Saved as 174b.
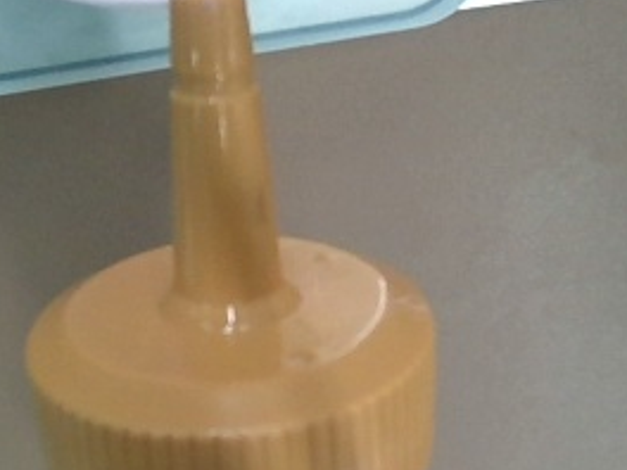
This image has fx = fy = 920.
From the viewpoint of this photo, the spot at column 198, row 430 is 10.1 centimetres away.
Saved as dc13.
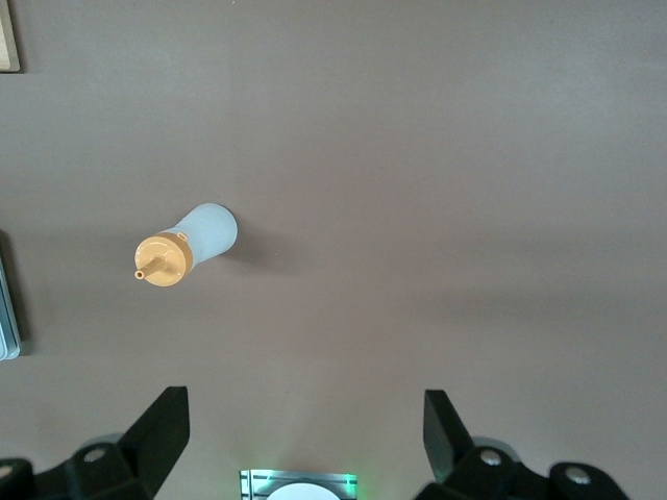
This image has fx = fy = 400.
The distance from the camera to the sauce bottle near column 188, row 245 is 41.5 centimetres.
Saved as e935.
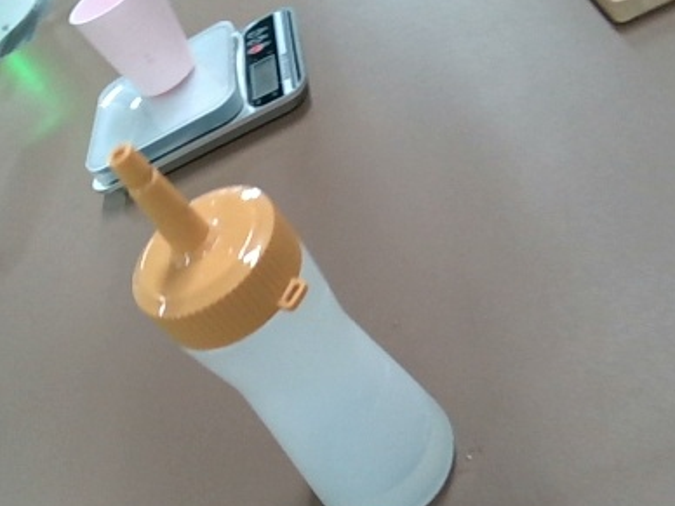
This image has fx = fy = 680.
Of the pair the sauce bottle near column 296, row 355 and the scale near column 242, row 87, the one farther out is the scale.
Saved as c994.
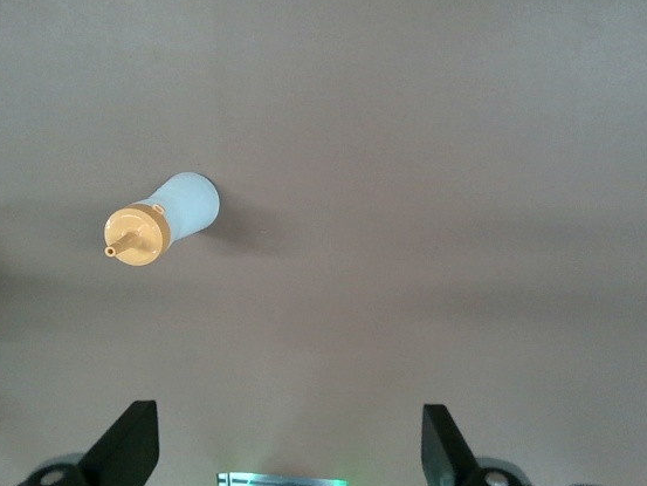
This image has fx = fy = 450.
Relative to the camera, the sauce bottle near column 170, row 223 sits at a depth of 41.7 centimetres.
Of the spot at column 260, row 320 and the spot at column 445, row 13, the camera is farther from the spot at column 260, row 320.
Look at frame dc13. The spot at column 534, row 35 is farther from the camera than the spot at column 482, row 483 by 38.1 centimetres.
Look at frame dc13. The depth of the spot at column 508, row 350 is 58.8 centimetres.
